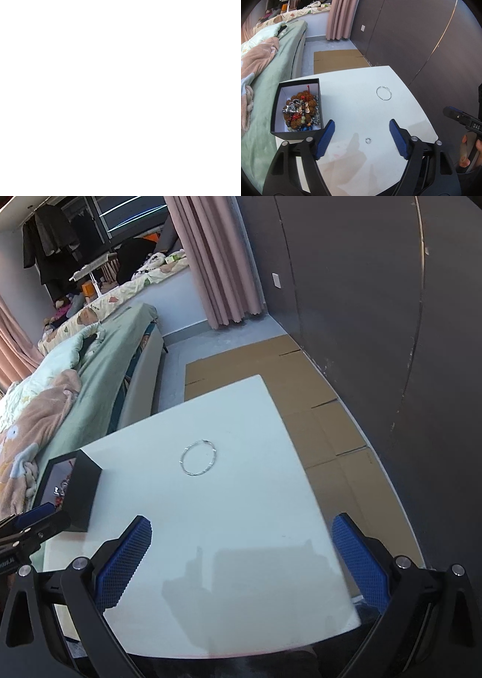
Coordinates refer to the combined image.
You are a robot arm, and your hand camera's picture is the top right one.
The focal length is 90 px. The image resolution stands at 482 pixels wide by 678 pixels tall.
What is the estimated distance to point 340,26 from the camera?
117.7 centimetres

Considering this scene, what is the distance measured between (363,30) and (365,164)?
4.657ft

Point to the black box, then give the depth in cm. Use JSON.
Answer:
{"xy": [296, 108], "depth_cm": 16.8}

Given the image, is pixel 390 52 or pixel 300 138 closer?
pixel 300 138

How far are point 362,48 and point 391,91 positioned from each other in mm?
1181

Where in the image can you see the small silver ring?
(368, 140)

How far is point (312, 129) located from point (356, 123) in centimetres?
10.2

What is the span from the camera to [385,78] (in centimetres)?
33.3

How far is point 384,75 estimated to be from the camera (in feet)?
1.123

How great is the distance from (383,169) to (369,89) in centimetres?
22.8

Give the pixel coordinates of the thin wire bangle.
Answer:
(383,93)

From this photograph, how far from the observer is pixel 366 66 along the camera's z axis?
111.3 centimetres

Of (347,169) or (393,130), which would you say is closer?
(393,130)

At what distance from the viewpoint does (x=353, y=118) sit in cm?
21.8

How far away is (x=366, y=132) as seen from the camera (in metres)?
0.204

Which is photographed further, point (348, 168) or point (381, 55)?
point (381, 55)

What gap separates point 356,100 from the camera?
250 mm

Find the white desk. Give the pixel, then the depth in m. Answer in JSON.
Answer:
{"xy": [346, 93], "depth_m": 0.255}

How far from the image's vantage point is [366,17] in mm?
926

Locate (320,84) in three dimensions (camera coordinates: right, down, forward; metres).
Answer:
(-0.119, -0.036, 0.252)

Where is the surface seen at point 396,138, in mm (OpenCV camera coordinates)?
(37, 43, 83)
